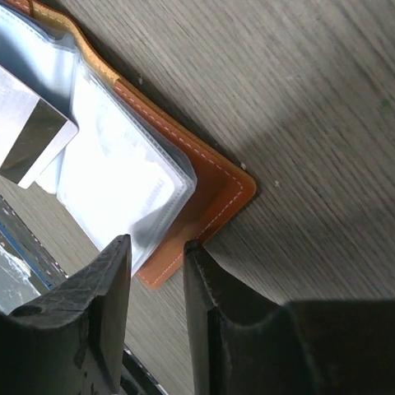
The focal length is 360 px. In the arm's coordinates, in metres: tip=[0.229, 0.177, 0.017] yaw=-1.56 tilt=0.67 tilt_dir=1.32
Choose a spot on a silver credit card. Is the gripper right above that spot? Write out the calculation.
Silver credit card: pixel (3, 115)
Spot straight below the gripper: (155, 244)
Offset right in the image ≈ -0.074 m
Offset up in the image ≈ 0.041 m
Image right, in the arm's axes = (cos(yaw), sin(yaw)) = (cos(-1.56), sin(-1.56)) = (0.011, -1.000)
Image up, in the arm's axes = (-sin(yaw), cos(yaw)) = (1.000, 0.011)
Move = offset right × image right + offset up × image up = -0.074 × (0.011, -1.000) + 0.041 × (1.000, 0.011) = (0.040, 0.074) m
Target = tip + move = (0.229, 0.177) + (0.040, 0.074) = (0.269, 0.251) m
Length of the move = √(0.040² + 0.074²) = 0.084 m
Lined up (within 0.02 m)? 0.084 ≥ 0.02, so no
